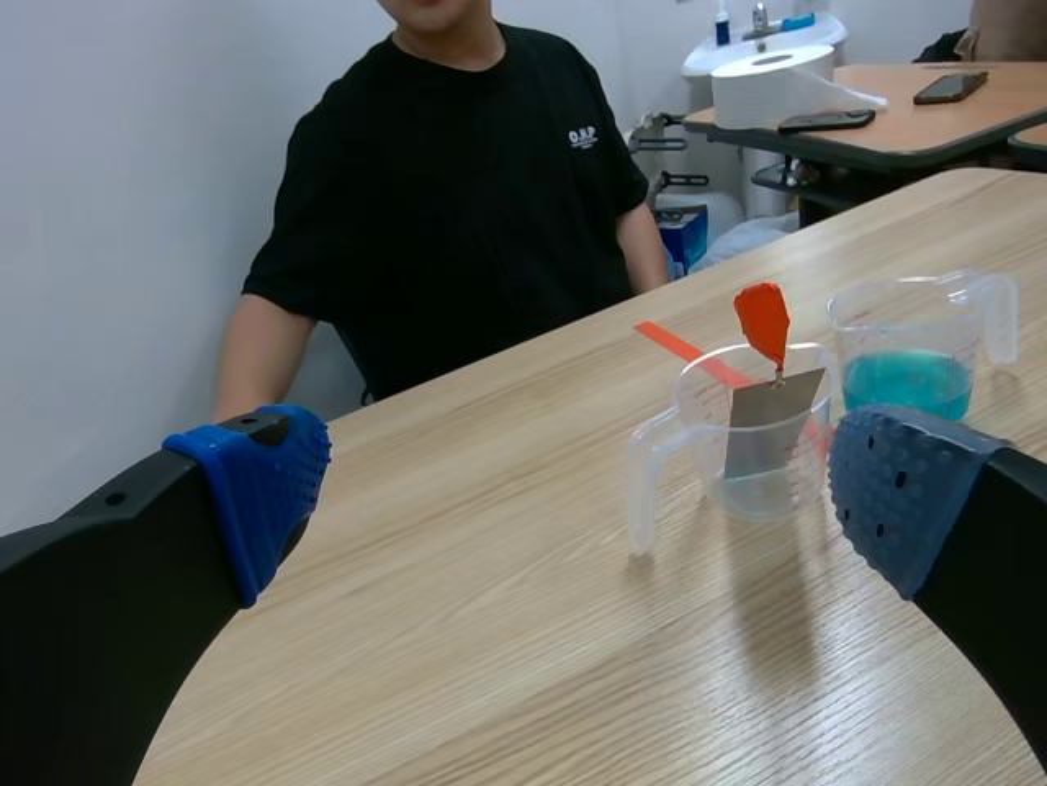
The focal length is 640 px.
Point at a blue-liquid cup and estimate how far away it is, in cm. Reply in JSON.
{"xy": [910, 334], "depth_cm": 38.8}
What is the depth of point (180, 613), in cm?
8.1
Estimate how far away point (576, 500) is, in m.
0.466
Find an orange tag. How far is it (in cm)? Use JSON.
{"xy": [761, 310], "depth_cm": 26.5}
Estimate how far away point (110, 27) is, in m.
0.678
